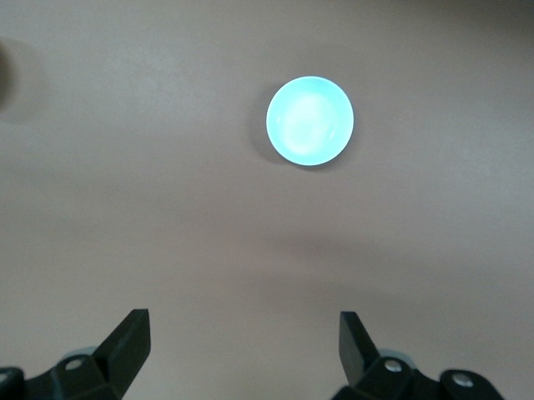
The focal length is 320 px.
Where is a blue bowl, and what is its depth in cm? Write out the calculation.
Position in the image: (310, 116)
Edge pixels: (278, 152), (341, 89)
Apparent size = sqrt((341 - 278)**2 + (152 - 89)**2) = 89 px
True size ~ 12.3 cm
Depth = focal length * true size / apparent size = 320 * 12.3 / 89 = 44.2 cm
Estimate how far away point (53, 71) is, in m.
0.475
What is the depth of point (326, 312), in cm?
53.7
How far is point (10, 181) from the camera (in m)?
0.500
